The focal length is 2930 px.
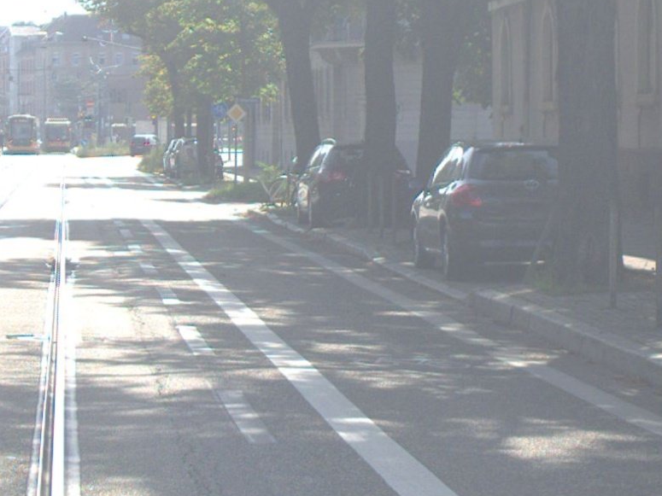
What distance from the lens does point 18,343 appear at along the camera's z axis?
20558mm

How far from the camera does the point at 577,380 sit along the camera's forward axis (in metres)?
19.1

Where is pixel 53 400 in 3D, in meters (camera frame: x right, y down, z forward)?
(-1.56, 0.86, 16.41)

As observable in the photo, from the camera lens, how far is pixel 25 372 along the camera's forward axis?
1834cm

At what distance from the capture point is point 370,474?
522 inches

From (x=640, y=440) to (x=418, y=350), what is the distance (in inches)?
236

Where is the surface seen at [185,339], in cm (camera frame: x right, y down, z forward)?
(-106, 66, 2137)

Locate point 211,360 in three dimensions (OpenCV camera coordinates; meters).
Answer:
(-0.80, 0.75, 19.51)

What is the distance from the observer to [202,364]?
1923cm

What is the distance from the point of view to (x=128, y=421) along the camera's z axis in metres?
15.3

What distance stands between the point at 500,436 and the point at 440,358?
5381mm

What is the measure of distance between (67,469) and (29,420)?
2084mm

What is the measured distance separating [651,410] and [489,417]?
1.33 metres

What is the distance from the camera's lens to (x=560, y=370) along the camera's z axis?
776 inches

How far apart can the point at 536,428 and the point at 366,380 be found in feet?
9.44

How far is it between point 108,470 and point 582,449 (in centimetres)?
269

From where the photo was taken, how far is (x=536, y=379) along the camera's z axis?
18.9m

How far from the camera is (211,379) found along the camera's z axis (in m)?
18.1
